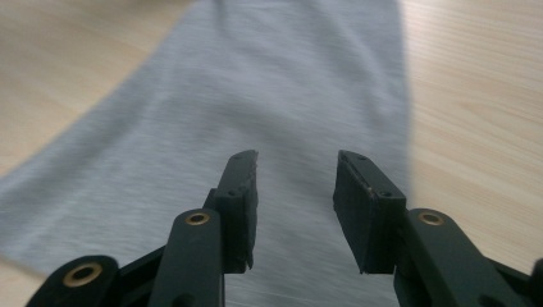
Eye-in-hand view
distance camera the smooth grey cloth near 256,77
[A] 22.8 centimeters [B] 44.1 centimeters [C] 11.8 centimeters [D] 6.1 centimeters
A
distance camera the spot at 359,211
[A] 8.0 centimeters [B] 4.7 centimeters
A
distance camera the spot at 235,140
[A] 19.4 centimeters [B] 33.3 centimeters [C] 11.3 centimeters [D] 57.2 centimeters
A
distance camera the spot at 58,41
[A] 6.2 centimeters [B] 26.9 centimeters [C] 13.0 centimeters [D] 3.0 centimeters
B
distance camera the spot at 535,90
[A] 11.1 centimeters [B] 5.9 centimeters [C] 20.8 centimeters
C
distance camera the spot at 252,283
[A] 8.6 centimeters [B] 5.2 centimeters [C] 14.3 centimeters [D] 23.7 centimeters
C
